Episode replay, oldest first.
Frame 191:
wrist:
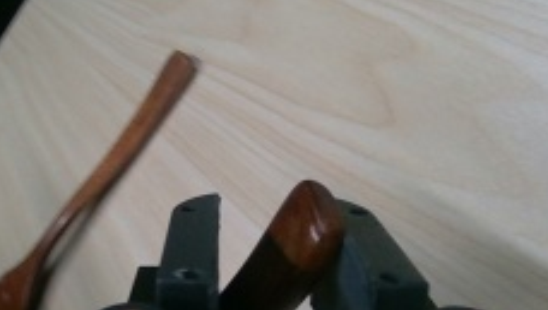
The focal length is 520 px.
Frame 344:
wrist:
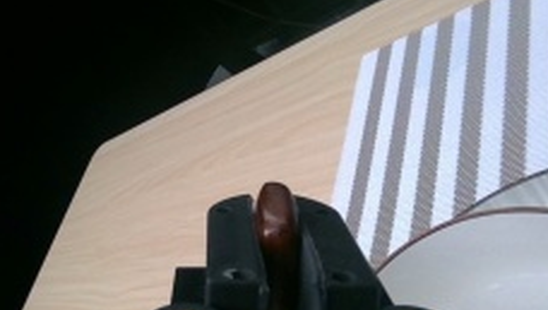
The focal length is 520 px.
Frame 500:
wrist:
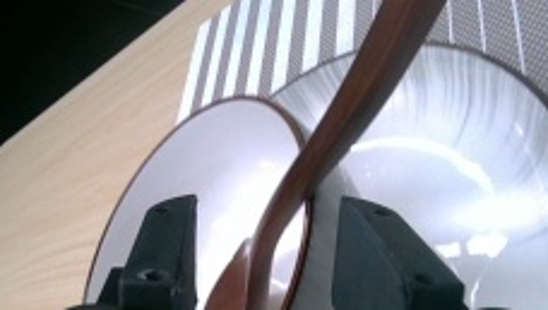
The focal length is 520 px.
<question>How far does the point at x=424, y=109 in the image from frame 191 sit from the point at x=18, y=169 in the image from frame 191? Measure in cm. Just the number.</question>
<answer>23.1</answer>
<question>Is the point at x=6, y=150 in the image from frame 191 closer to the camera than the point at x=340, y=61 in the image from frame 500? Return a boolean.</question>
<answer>False</answer>
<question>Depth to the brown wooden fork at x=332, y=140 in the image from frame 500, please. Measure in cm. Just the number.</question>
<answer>9.5</answer>
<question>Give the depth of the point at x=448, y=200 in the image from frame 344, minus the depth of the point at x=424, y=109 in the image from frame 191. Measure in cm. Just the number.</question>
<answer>13.3</answer>
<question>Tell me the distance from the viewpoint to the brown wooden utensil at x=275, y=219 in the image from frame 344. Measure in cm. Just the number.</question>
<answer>9.2</answer>
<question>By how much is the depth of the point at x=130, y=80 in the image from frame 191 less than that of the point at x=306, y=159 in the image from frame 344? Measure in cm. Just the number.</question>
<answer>13.7</answer>
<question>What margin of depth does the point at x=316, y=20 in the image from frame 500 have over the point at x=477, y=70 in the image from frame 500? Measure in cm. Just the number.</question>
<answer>13.4</answer>
